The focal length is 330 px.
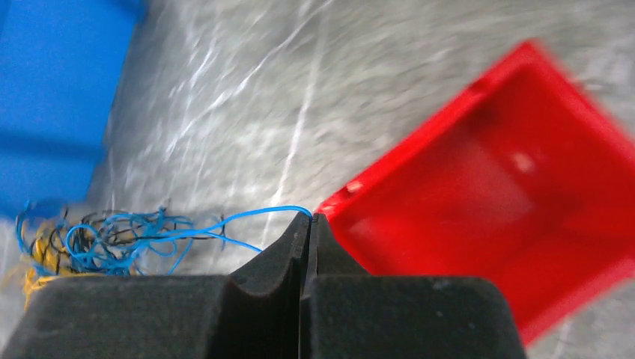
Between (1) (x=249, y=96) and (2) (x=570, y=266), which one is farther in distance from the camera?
(1) (x=249, y=96)

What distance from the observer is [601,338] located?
8.64 inches

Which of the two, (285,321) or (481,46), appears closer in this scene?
(285,321)

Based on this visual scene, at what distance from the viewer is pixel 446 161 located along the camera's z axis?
0.793 feet

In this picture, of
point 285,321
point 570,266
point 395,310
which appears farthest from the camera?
point 570,266

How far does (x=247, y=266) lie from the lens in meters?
0.085

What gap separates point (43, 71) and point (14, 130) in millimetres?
47

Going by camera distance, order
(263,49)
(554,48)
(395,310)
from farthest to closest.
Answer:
(263,49)
(554,48)
(395,310)

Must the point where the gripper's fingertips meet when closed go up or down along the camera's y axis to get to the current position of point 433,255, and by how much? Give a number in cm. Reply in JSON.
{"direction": "down", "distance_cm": 3.9}

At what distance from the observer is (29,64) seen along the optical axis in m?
0.223

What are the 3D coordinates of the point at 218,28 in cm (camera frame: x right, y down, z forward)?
(-9.3, -13.3, 28.6)

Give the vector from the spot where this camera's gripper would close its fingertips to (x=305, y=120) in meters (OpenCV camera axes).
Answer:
(-0.009, -0.066, 0.118)

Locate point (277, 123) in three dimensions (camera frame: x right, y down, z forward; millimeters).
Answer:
(-38, -45, 272)

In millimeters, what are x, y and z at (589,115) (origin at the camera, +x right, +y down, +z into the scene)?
(134, -31, 162)

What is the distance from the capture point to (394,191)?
0.248 meters

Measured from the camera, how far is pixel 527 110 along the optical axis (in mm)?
198

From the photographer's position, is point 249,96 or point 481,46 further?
point 249,96

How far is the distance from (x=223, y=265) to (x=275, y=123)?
0.129 meters

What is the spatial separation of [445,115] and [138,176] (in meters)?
0.267

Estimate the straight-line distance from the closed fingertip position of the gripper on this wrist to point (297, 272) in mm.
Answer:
68

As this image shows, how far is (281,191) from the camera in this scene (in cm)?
26.9

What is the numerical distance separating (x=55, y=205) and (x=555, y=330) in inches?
15.66

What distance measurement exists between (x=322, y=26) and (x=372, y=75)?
0.198ft

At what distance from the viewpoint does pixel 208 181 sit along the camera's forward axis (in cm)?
28.2

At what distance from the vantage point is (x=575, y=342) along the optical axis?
8.76 inches

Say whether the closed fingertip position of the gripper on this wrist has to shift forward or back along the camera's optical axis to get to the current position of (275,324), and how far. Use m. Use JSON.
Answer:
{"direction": "back", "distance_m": 0.099}

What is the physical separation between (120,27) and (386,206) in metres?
0.281
